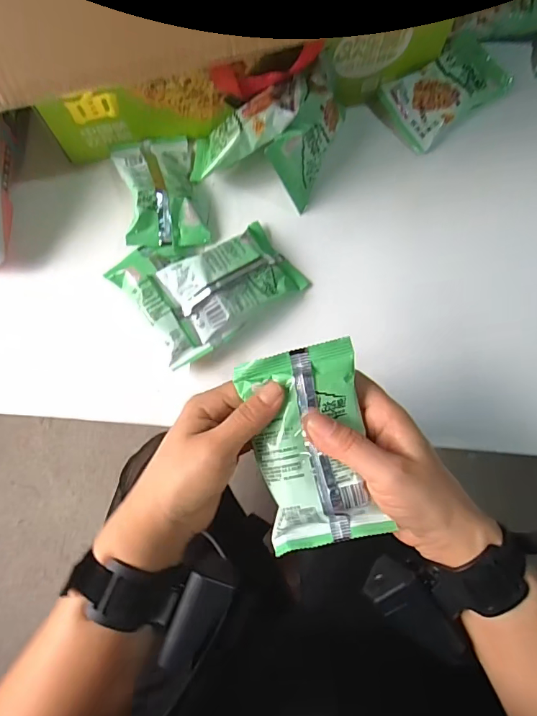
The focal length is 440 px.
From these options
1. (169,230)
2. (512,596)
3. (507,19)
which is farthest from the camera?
(507,19)

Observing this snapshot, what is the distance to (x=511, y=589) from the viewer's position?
0.862ft

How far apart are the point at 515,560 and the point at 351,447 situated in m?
0.12

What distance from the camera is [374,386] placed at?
30.4 centimetres

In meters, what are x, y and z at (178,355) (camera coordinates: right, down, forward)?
(-0.084, -0.002, 0.413)

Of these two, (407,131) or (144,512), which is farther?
(407,131)

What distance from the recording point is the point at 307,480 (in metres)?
0.28

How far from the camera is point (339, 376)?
0.29m

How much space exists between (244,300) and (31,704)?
0.32m

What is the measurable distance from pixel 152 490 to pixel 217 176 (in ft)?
1.13

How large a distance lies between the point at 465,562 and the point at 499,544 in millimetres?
23

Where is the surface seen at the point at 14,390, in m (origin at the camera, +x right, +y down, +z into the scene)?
(-0.370, 0.047, 0.647)

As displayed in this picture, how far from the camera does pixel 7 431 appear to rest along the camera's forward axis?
84.8 cm

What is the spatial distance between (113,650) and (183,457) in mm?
121

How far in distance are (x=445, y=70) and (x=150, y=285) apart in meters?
0.39

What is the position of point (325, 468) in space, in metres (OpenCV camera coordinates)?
(0.036, 0.070, 0.281)

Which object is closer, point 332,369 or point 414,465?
point 414,465

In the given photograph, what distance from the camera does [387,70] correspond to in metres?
0.48

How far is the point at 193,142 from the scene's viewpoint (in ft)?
1.61

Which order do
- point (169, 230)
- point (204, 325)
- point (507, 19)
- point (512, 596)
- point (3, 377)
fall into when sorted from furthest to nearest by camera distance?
point (3, 377) > point (507, 19) > point (169, 230) > point (204, 325) > point (512, 596)

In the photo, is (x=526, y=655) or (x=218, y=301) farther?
(x=218, y=301)

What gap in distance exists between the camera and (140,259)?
1.428ft

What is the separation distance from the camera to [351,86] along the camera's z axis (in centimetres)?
47.6
